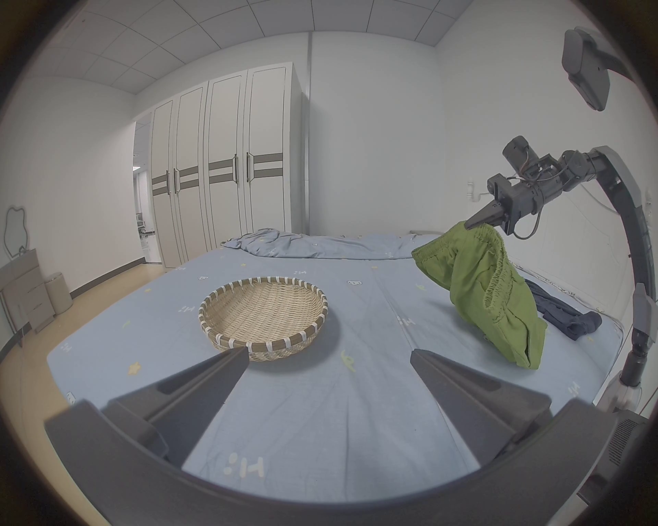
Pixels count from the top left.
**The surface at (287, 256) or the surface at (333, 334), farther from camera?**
the surface at (287, 256)

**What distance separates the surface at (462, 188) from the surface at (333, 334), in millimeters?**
1769 mm

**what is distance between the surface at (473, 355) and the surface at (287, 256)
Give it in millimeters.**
836 mm

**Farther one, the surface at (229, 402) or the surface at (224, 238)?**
the surface at (224, 238)

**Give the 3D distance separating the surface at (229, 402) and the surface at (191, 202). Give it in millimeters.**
1713 mm

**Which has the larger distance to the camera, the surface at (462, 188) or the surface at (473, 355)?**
the surface at (462, 188)

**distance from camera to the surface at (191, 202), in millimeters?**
1296 mm

